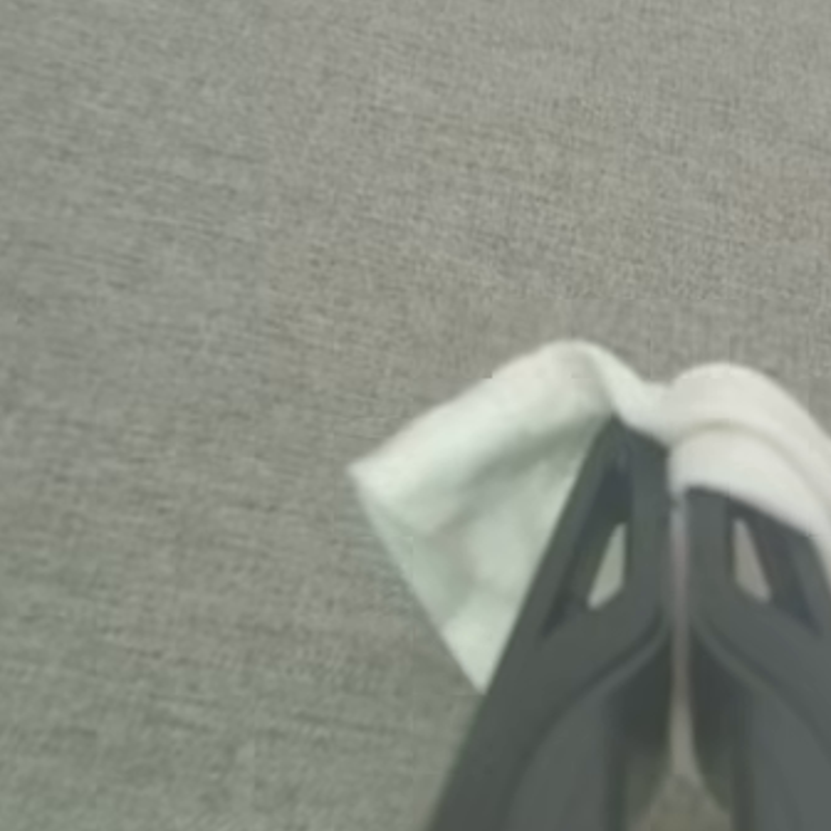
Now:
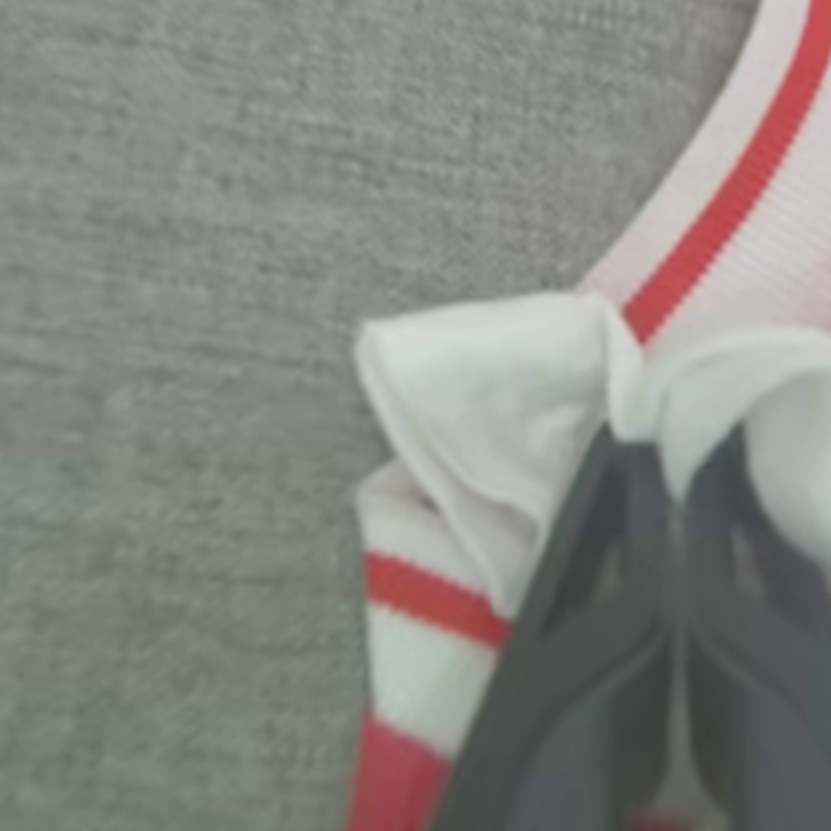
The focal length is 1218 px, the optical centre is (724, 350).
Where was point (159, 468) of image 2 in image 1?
[268, 800]
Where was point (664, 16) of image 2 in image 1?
hidden
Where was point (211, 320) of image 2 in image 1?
[312, 698]
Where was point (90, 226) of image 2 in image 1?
[237, 632]
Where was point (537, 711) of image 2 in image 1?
on the gripper
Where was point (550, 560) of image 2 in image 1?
on the gripper
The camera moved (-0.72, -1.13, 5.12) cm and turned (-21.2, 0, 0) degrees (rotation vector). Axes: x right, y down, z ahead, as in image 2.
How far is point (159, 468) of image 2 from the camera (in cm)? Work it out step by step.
In image 1: (268, 800)
Lens distortion: small
Corrected for the turn = (268, 800) rotated by (21.2, 0, 0) degrees = (296, 330)
Parallax in y = 330 - 468 = -138 px
Pixels from centre = 330 - 350 = -20 px
Depth = (focal length * move down - pixels from centre * move ahead) / parallax = (1218 * (-1.13) - (-20) * 5.12) / (-138) = (-1376.34 - (-102.4)) / (-138) = -1273.94 / (-138) = 9.2 cm
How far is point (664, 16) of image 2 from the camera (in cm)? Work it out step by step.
In image 1: hidden, so can't triangulate
Depth by eye: about 12.5 cm
